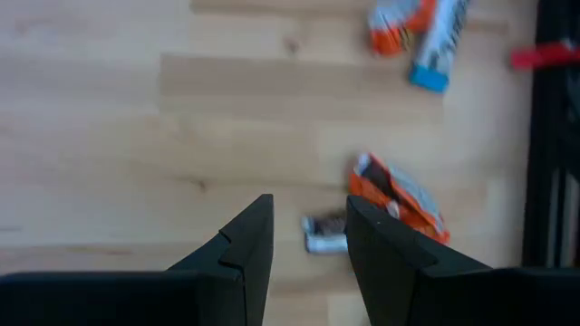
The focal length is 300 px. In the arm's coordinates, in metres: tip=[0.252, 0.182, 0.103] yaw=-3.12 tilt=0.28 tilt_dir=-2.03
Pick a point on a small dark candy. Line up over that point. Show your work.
Small dark candy: pixel (324, 237)
Spot straight below the gripper: (282, 169)
Gap right in the picture ≈ 0.029 m
Gap up in the picture ≈ -0.049 m
Picture right, in the arm's axes = (cos(yaw), sin(yaw)) = (cos(-3.12), sin(-3.12)) = (-1.000, -0.022)
Picture up, in the arm's axes = (-sin(yaw), cos(yaw)) = (0.022, -1.000)
Move = gap right × picture right + gap up × picture up = 0.029 × (-1.000, -0.022) + (-0.049) × (0.022, -1.000) = (-0.030, 0.048) m
Goal = tip + move = (0.252, 0.182) + (-0.030, 0.048) = (0.222, 0.230) m
Distance to move = √((-0.030)² + 0.048²) = 0.057 m
Lined up to begin with (within 0.02 m)? 0.057 ≥ 0.02, so no
